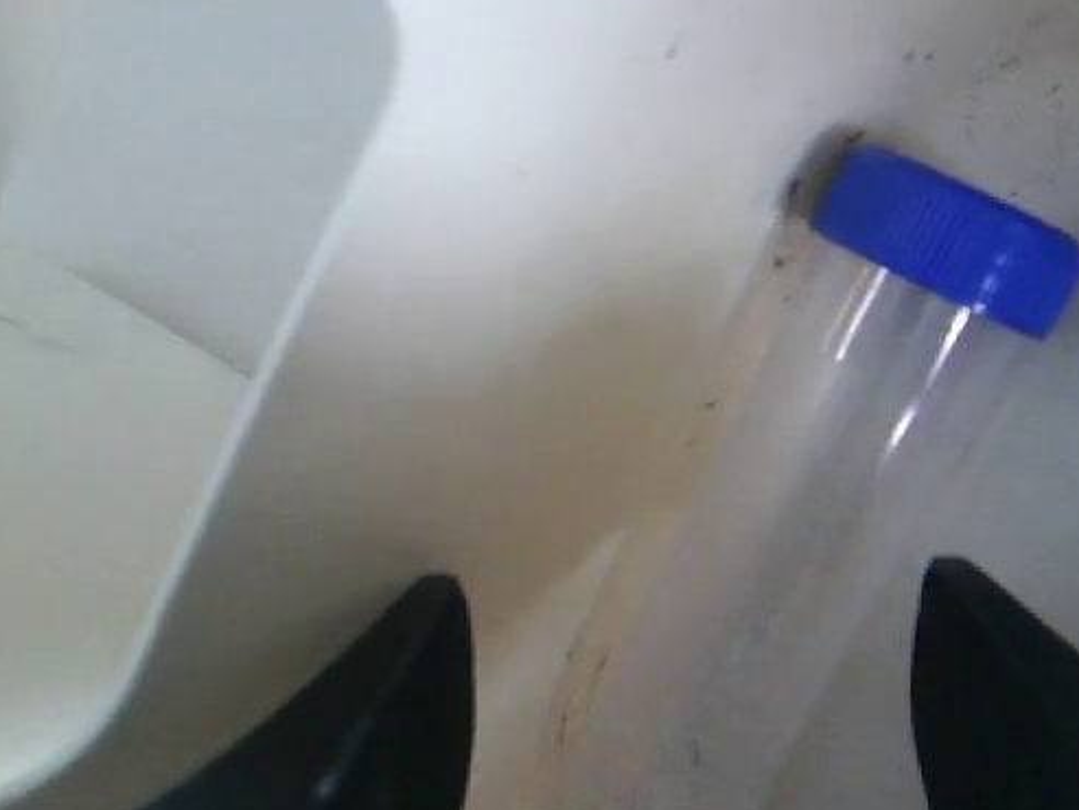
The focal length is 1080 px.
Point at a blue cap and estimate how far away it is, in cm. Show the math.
Position in the image: (946, 237)
Endpoints: (833, 179), (1068, 297)
Apparent span = √((1068 − 833)² + (297 − 179)²) = 263 px
True span ≈ 3.4 cm
Depth = focal length × true span / apparent span = 1080 × 3.4 / 263 = 14.0 cm
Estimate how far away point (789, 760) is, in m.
0.16
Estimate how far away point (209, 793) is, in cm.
7.6
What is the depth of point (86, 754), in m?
0.09
